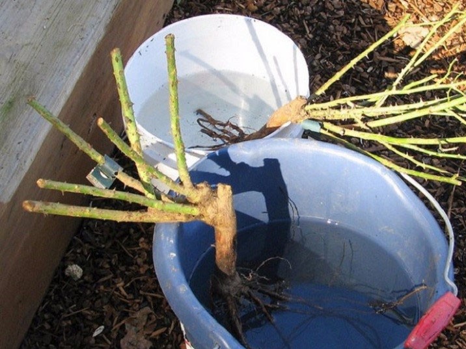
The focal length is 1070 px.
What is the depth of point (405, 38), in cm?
205.1
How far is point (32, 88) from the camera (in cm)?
154.1
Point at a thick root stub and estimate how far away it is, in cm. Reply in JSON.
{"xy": [289, 113], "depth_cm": 155.9}
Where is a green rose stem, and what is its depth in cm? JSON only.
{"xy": [176, 114], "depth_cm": 132.1}
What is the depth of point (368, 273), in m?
1.543
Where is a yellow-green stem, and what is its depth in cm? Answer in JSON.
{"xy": [103, 212], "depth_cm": 132.8}
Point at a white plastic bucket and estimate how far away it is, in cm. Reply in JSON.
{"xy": [213, 82], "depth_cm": 188.1}
